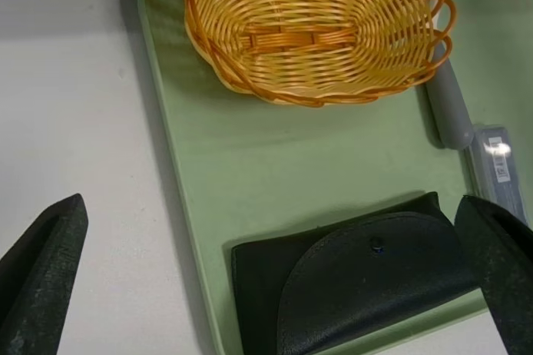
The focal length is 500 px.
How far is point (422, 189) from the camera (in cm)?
35.3
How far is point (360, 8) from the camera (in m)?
0.33
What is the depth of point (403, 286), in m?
0.29
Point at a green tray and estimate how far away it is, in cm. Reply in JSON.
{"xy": [287, 167], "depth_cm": 31.8}
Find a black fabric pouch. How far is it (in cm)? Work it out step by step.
Position in the image: (332, 281)
Endpoints: (326, 227), (365, 334)
Size in pixels = sqrt((365 - 326)**2 + (334 - 227)**2) = 114 px
Actual size ~ 6.5 cm
Distance = focal length * actual size / size in pixels = 500 * 6.5 / 114 = 28.5 cm
